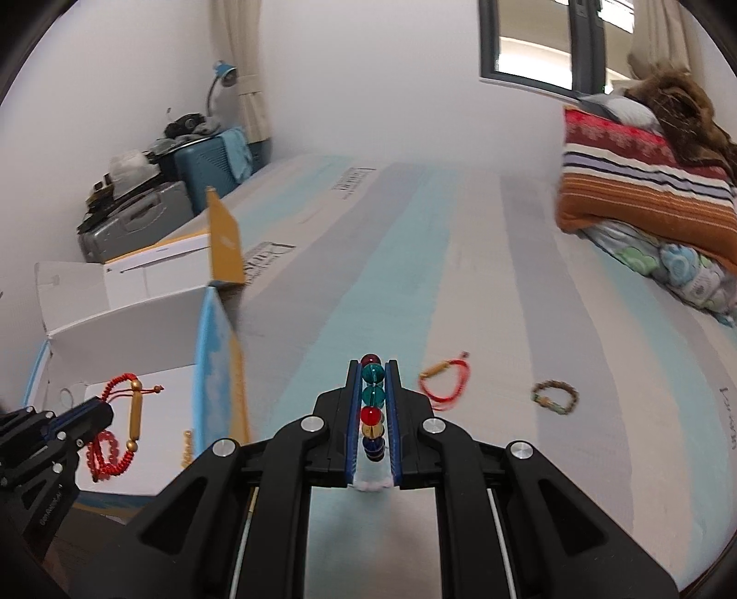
Question: What's the camera depth reading for point (190, 95)?
Answer: 85.4 centimetres

Question: what depth is point (340, 123) at
Answer: 106.6 centimetres

Question: Tell me which of point (204, 155) and point (477, 344) sits nearer to the lens.
Answer: point (477, 344)

Question: I'd like the distance from the camera to point (464, 229).
Answer: 68.1 centimetres

Question: What is the depth value of point (146, 337)?
Answer: 28.5 centimetres

Question: Guess how far point (587, 401) is from the lens.
Answer: 28.1 centimetres

